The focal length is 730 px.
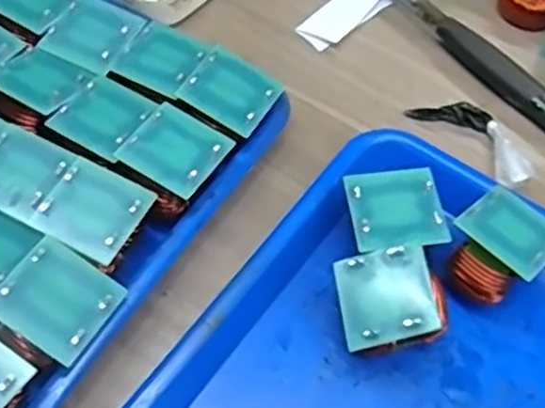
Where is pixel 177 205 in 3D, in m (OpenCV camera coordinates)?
(-0.051, 0.001, 0.393)

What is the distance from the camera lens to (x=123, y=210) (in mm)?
364

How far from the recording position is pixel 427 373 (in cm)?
36.9

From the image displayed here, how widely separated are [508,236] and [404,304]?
0.070 metres

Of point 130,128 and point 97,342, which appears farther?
point 130,128

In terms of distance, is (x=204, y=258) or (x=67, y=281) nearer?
(x=67, y=281)

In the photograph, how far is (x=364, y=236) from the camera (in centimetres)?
36.1

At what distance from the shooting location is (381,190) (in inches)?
14.80

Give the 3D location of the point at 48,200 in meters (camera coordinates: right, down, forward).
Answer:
(-0.111, -0.002, 0.366)

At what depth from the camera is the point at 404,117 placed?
46.8 centimetres

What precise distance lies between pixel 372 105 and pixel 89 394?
0.813 feet

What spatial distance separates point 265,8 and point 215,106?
0.147 m

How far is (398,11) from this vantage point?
52.0cm

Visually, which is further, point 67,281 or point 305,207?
point 305,207

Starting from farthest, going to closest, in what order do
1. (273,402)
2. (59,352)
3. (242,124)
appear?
1. (242,124)
2. (273,402)
3. (59,352)

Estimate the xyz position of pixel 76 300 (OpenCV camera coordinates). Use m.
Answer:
(-0.090, 0.044, 0.338)

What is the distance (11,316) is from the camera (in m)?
0.326

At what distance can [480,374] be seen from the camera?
1.216 feet

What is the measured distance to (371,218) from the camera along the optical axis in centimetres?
36.7

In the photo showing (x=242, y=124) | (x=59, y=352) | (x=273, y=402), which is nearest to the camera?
(x=59, y=352)

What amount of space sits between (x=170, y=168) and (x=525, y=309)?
205mm

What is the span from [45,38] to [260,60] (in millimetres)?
139

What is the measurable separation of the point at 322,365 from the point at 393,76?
8.45 inches
